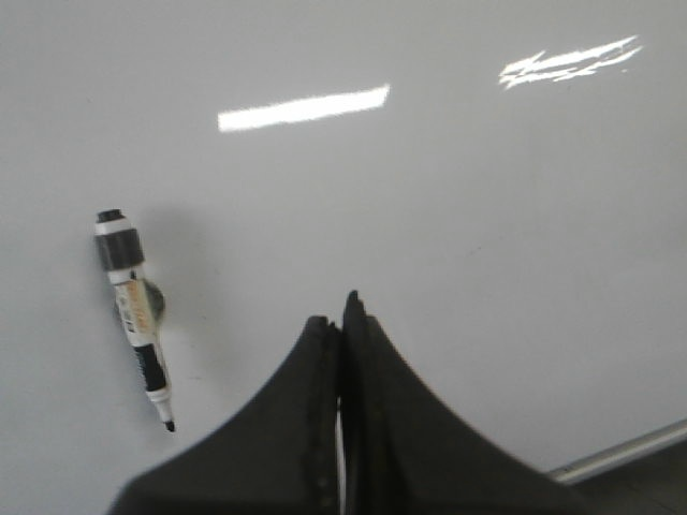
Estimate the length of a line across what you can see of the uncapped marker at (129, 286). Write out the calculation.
True size ≈ 14.1 cm
Edges: (109, 209), (168, 429)
Apparent size = sqrt((168 - 109)^2 + (429 - 209)^2) = 228 px
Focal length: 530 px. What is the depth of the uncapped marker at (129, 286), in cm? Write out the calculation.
Distance = focal length * true size / apparent size = 530 * 14.1 / 228 = 32.8 cm
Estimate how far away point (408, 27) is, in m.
0.37
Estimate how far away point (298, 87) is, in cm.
35.4
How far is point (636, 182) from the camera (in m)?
0.42
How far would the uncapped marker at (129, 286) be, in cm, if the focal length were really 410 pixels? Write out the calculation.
Distance = focal length * true size / apparent size = 410 * 14.1 / 228 = 25.4 cm
